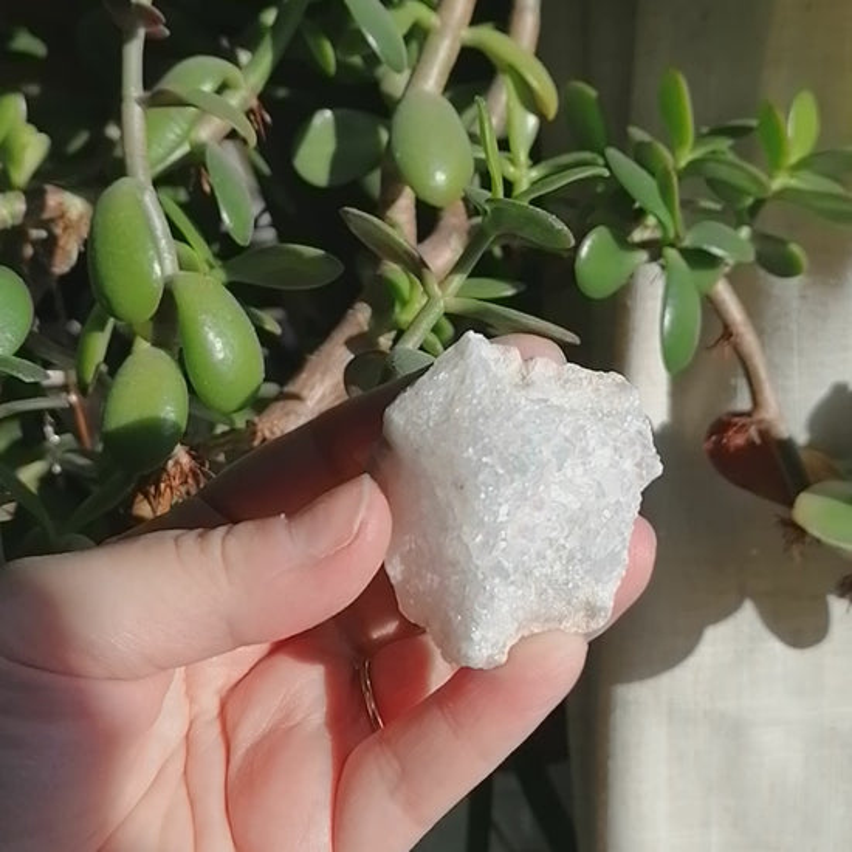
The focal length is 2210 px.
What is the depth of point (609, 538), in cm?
34.8
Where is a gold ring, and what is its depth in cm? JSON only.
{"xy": [369, 696], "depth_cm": 39.2}
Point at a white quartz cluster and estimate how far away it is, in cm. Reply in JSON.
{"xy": [511, 498], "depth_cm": 33.9}
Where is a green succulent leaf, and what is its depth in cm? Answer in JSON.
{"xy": [508, 319], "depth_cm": 38.2}
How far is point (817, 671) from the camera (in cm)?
44.0
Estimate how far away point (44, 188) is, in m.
0.380
